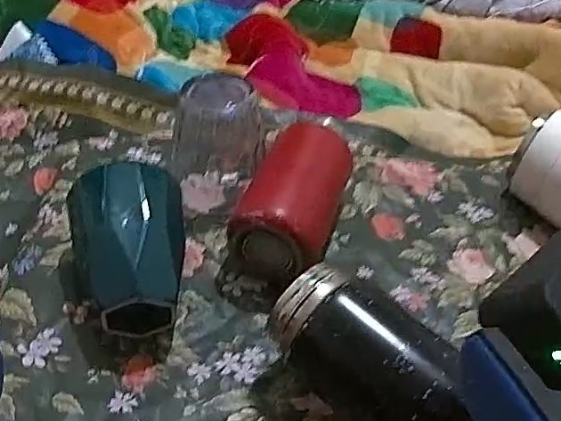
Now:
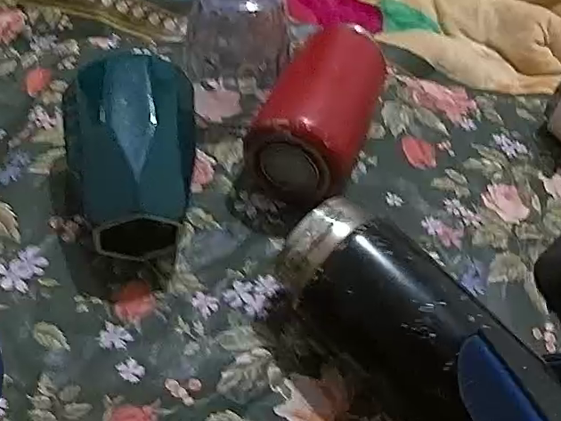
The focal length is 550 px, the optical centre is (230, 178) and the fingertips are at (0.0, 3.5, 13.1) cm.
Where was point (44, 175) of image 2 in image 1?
[54, 266]
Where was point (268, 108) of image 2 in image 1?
[246, 201]
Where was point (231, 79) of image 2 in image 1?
[216, 173]
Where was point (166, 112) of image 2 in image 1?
[157, 208]
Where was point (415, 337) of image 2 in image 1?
[395, 371]
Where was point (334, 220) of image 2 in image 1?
[317, 282]
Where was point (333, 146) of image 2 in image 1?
[304, 233]
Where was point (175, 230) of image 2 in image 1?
[171, 310]
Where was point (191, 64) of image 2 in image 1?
[179, 161]
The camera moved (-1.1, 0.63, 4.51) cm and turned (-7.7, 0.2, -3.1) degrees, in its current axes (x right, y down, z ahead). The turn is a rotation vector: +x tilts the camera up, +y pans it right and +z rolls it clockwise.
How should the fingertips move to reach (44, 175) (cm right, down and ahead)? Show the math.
Same point in image 1: (54, 266)
Lens distortion: small
Corrected for the turn = (54, 266) rotated by (7.7, -0.2, 3.1) degrees = (51, 182)
Disparity in x = 51 - 44 = 7 px, too small to triangulate
Estimated depth ≈ 30.2 cm
Right of the camera ≈ -10.7 cm
Down from the camera ≈ -0.2 cm
From the fingertips = (right, down, depth) - fingertips = (-10.7, -0.2, 30.2) - (0.0, 3.5, 13.1) = (-10.7, -3.7, 17.1) cm
Between the fingers? no
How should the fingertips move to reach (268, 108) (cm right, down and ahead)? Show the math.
Same point in image 1: (246, 201)
Lens distortion: small
Corrected for the turn = (246, 201) rotated by (7.7, -0.2, 3.1) degrees = (245, 128)
Disparity in x = 245 - 268 = -23 px
Pixels from centre = 245 - 230 = 15 px
Depth = (focal length * move right - pixels from centre * move ahead) / disparity = (550 * (-1.1) - 15 * 4.51) / (-23) = (-605 - 67.65) / (-23) = -672.65 / (-23) = 29.2 cm
Right of the camera = (x - centre x) * depth / focal length = (268 - 230) * 29.2 / 550 = 2.0 cm
Down from the camera = (y - centre y) * depth / focal length = (108 - 178) * 29.2 / 550 = -3.7 cm
From the fingertips = (right, down, depth) - fingertips = (2.0, -3.7, 29.2) - (0.0, 3.5, 13.1) = (2.0, -7.2, 16.1) cm
Between the fingers? no
